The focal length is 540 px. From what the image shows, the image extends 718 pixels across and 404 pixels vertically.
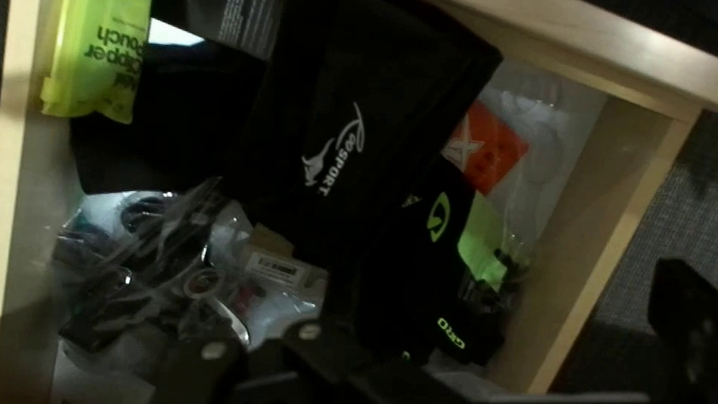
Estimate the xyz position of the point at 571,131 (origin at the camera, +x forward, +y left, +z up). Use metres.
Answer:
(0.352, -0.142, 0.047)

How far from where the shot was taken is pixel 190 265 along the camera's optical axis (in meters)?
0.365

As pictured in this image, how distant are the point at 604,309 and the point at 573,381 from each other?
0.196 m

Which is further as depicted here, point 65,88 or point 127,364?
point 127,364

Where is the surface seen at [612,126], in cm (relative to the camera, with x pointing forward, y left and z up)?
(32.8, -15.8, 4.7)

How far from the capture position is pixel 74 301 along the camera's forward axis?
36.0cm

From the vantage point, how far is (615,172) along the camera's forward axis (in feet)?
1.016

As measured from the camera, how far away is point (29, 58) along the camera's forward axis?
0.876ft

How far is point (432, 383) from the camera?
3.52 inches

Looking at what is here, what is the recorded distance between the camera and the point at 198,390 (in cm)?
9.7

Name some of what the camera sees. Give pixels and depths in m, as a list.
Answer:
- yellow pouch (105, 41): 0.294 m
- black purse (389, 56): 0.288 m

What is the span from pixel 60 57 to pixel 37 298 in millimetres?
156

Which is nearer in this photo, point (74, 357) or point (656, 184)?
point (656, 184)

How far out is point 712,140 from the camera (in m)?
0.921

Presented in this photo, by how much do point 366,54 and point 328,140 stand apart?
5.7 cm

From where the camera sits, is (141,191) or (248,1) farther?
(141,191)

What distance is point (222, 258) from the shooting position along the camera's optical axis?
372 millimetres

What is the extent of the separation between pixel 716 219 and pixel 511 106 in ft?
2.815
